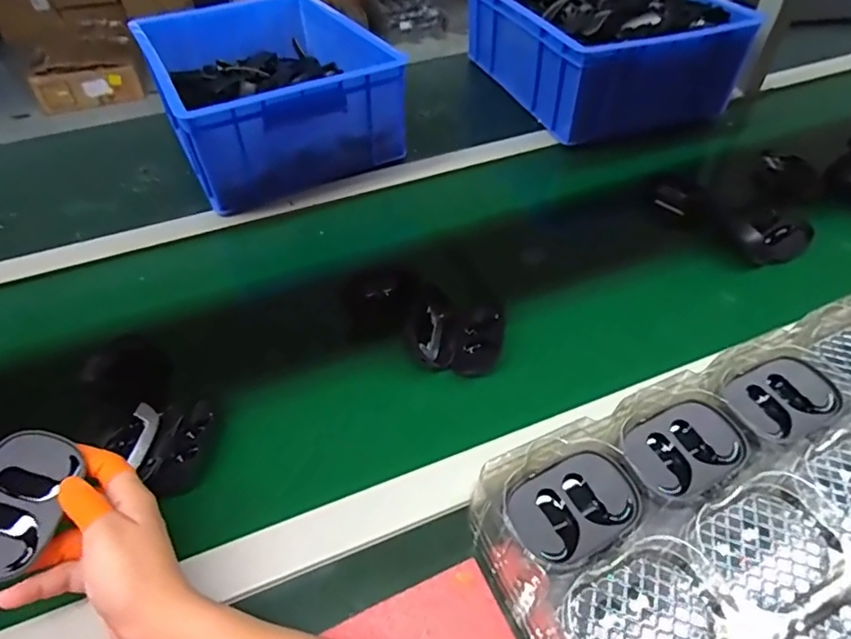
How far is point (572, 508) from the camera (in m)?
0.350
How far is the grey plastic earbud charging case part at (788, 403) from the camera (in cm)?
41.5
